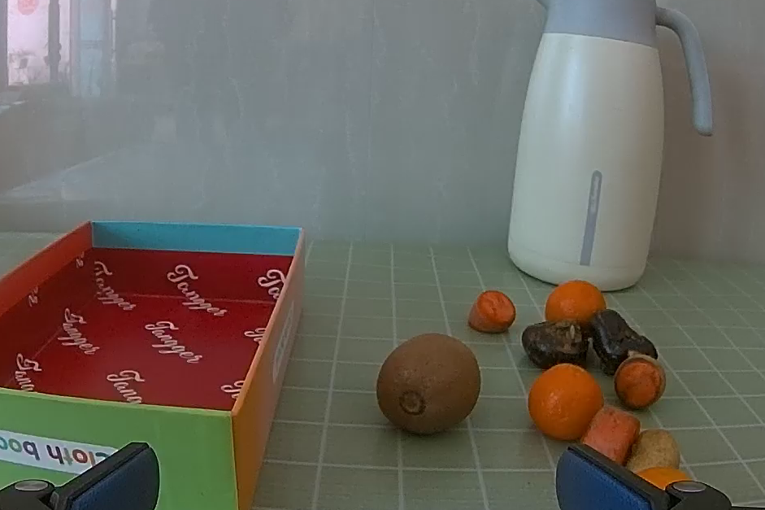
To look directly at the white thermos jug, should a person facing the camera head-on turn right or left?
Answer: left
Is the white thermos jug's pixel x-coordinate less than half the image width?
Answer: no
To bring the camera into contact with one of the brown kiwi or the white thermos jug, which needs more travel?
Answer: the white thermos jug
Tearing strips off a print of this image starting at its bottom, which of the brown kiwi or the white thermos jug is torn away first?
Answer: the brown kiwi
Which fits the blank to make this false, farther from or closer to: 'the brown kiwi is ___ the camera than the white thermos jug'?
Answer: farther from
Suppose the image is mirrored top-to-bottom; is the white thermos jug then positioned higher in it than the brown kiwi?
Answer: no
